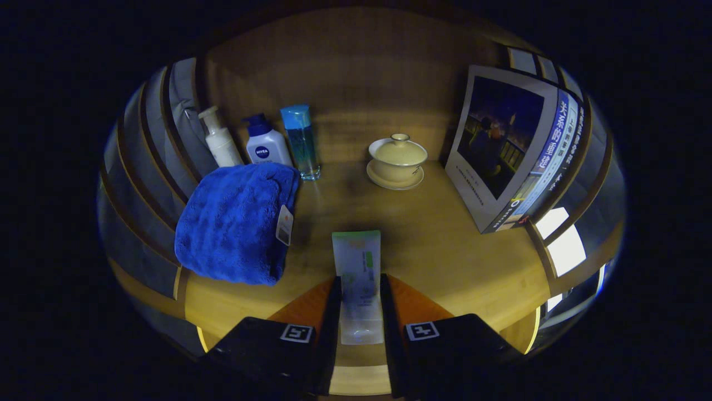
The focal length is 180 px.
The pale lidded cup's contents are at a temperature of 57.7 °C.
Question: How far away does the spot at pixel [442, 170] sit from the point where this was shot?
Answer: 31.2 centimetres

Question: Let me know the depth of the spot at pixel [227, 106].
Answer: 19.1 centimetres

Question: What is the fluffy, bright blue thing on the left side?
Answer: It looks like a folded plush towel with a white tag on its edge.

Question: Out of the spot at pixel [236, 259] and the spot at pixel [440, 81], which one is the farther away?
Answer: The spot at pixel [440, 81]

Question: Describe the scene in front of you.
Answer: You are facing a wooden surface with a squeeze tube between your gripper's fingers. On the left are a folded blue towel and three bottles, and a pale lidded cup on a saucer sits near the back. On the right, some books stand upright, the nearest with a dark picture on its cover.

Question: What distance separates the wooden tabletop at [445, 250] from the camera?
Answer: 19.9 centimetres

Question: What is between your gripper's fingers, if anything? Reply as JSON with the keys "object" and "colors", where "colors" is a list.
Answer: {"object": "squeeze tube", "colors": ["white", "green"]}

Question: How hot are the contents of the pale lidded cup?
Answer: 57.7 °C

